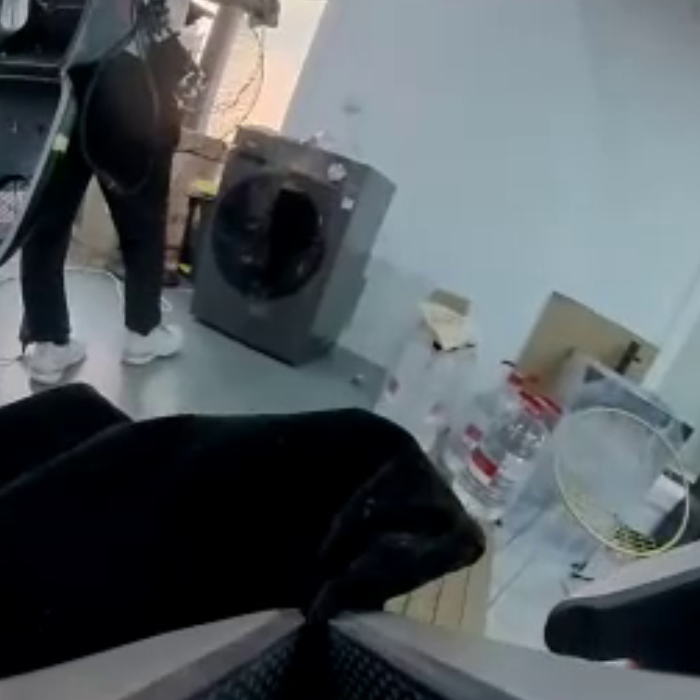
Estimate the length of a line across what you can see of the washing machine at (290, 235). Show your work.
True span ≈ 83.5 cm
Edge pixels: (254, 345), (320, 147)
Apparent span = √((320 - 254)² + (345 - 147)²) = 209 px
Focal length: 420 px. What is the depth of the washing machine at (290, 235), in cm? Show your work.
Depth = focal length · true span / apparent span = 420 · 83.5 / 209 = 167.8 cm
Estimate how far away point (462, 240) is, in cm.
200.8
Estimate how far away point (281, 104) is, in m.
2.350
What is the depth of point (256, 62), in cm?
236.4
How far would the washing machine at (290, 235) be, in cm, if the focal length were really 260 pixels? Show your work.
Depth = focal length · true span / apparent span = 260 · 83.5 / 209 = 103.9 cm
